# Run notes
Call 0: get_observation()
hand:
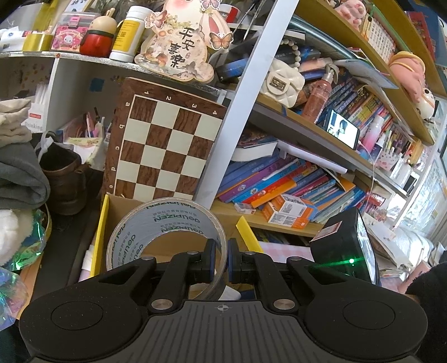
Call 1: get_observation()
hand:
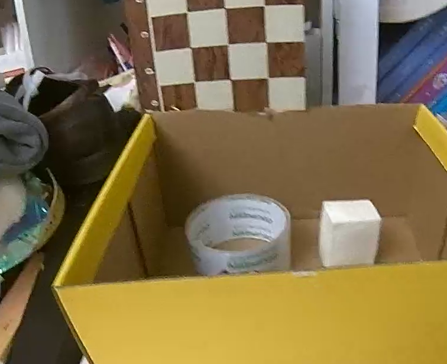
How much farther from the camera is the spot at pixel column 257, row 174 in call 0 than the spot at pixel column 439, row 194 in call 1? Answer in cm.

24.2cm

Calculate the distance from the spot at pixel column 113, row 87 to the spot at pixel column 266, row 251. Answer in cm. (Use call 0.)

about 65.9cm

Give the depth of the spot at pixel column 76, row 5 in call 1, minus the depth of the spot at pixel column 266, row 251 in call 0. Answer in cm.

14.0cm

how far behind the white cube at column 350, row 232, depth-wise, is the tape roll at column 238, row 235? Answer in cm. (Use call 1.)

about 7.1cm

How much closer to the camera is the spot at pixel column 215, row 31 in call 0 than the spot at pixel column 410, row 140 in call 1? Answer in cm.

9.5cm

